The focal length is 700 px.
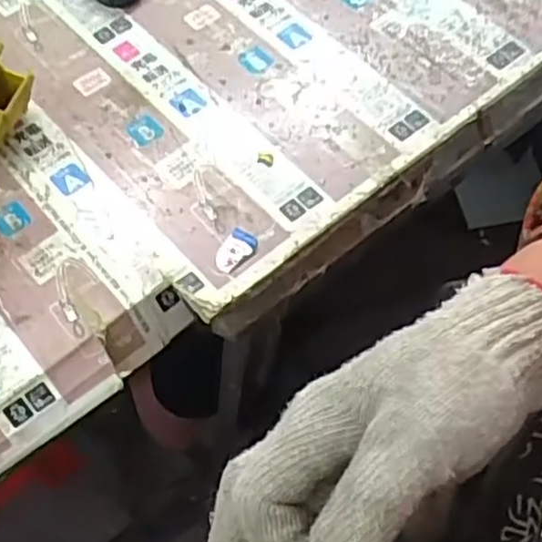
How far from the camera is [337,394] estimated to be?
0.949 feet

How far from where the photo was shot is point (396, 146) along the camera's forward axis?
0.475 metres

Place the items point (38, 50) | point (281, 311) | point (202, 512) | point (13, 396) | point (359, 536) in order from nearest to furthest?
point (359, 536), point (13, 396), point (281, 311), point (38, 50), point (202, 512)

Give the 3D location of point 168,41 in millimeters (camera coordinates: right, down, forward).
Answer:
(-72, -154, 503)

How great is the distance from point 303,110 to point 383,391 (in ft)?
0.831

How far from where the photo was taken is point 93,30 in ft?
1.627

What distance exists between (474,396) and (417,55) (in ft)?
1.010

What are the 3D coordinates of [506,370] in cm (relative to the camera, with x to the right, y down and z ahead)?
(9.2, 4.1, 28.5)

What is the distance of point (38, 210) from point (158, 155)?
8.3 centimetres

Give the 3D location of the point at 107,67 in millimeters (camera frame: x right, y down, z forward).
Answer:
(-110, -133, 483)

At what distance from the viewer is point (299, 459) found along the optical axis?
0.924 feet

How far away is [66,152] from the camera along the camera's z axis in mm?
450

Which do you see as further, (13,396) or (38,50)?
(38,50)

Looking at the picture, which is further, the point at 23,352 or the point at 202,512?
the point at 202,512

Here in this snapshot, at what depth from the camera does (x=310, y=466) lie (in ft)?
0.926

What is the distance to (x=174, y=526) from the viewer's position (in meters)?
0.831

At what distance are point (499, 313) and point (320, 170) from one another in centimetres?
18.7

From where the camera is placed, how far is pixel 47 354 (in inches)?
15.12

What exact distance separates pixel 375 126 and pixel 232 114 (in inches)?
3.66

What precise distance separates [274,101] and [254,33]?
6.3cm

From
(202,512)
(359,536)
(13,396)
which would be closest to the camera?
(359,536)

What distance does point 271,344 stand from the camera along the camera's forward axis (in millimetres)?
470

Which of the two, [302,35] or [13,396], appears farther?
[302,35]
